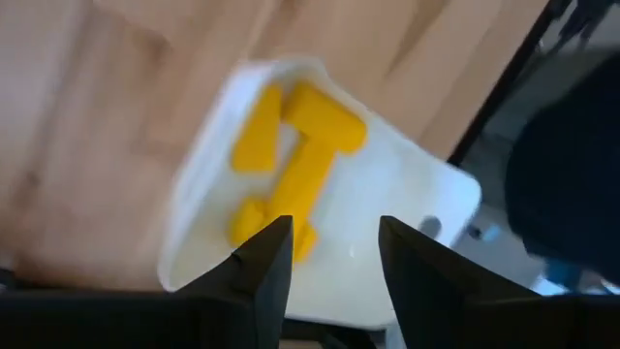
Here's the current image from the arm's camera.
Seen from the camera, the white bin at pixel [426, 194] lies at a depth of 266 mm.
Seen from the camera, the point at [61, 108] lies at a depth of 175 mm.
Seen from the camera, the point at [353, 196] lies at a depth of 286 mm.
Seen from the camera, the point at [28, 127] lies at a depth of 173 mm.
Seen from the camera, the point at [413, 147] lies at a depth of 224 mm.
Seen from the camera, the point at [375, 301] lies at a depth of 260 mm.
